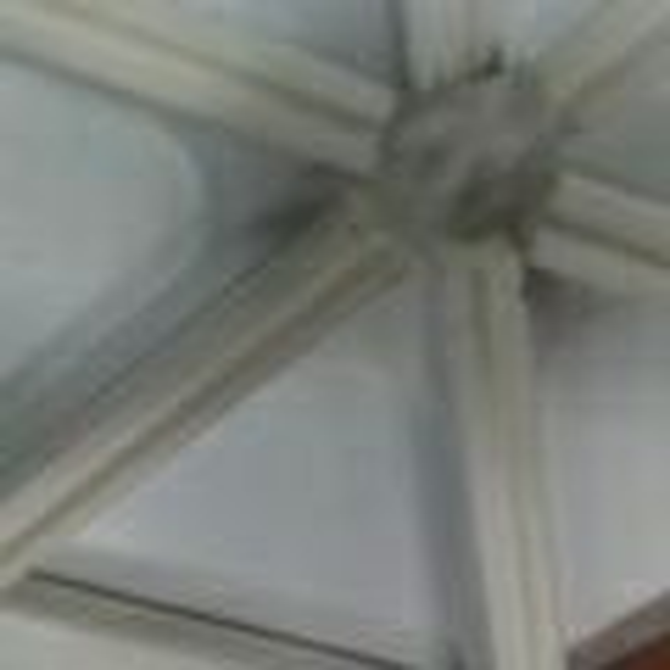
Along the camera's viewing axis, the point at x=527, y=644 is 10.6 cm out.
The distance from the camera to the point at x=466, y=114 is 8.0 cm.
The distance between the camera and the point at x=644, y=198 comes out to 8.7 cm.
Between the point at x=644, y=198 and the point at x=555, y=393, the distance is 3.3 cm.
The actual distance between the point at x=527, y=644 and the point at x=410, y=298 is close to 4.6 cm.
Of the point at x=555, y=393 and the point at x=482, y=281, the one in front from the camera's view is the point at x=482, y=281.
